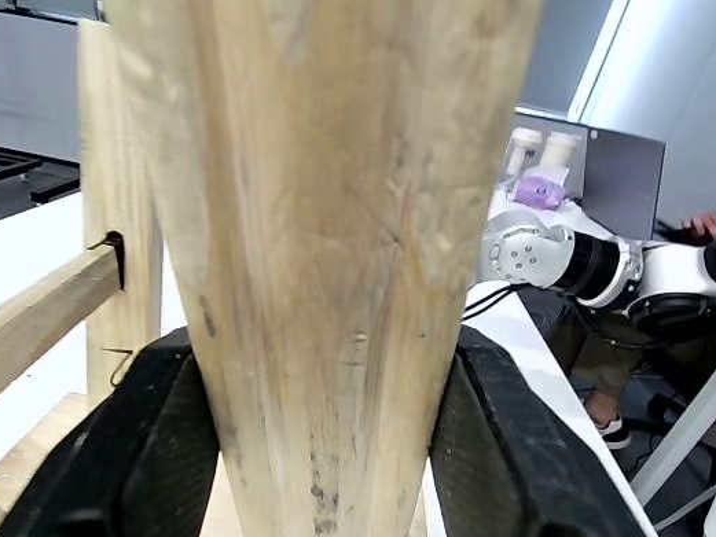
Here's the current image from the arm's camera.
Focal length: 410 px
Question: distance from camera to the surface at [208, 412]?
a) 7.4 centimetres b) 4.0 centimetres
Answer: a

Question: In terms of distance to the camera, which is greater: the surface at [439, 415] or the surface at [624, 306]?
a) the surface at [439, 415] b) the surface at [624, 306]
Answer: b

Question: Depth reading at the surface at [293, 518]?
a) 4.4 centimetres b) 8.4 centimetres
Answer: b

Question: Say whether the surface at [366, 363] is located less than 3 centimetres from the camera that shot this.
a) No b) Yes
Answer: a

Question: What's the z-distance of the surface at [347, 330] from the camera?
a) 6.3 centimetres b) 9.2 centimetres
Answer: a

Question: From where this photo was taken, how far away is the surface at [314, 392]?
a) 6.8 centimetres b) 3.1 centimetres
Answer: a

